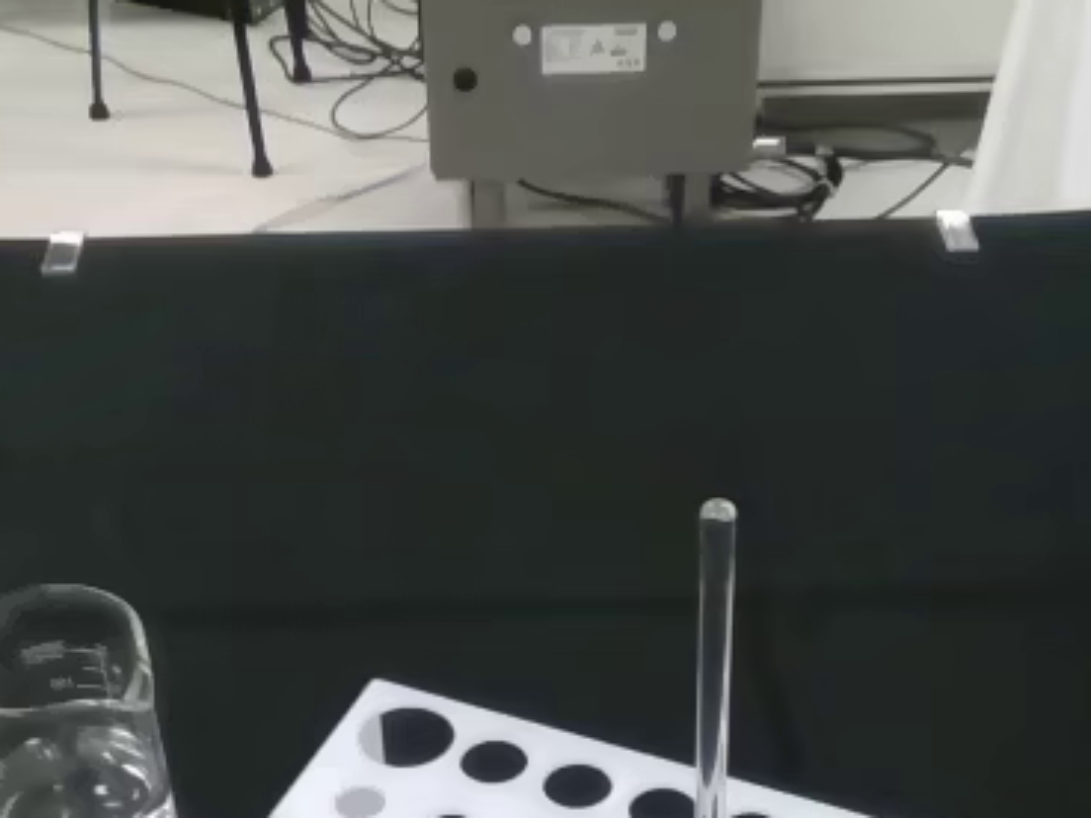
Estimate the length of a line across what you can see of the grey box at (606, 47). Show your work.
Real size ≈ 45.6 cm
Edges: (425, 47), (757, 47)
Apparent size = 757 − 425 = 332 px
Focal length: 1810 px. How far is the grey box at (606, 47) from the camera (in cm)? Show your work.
Depth = focal length × real size / apparent size = 1810 × 45.6 / 332 = 248.6 cm
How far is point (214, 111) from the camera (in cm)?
300.9
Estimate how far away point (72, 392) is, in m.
0.904
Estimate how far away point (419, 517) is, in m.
0.823
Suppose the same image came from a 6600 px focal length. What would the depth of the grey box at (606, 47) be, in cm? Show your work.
Depth = focal length × real size / apparent size = 6600 × 45.6 / 332 = 906.5 cm
